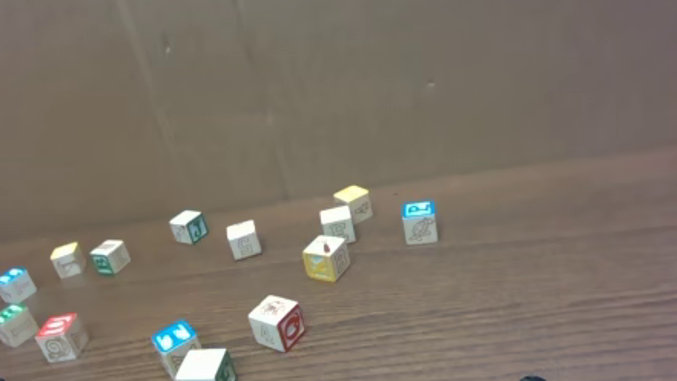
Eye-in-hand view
Jaw opening for the yellow cube near [324, 255]?
=> 41 mm
Camera-to-yellow cube near [324, 255] range?
=> 449 mm
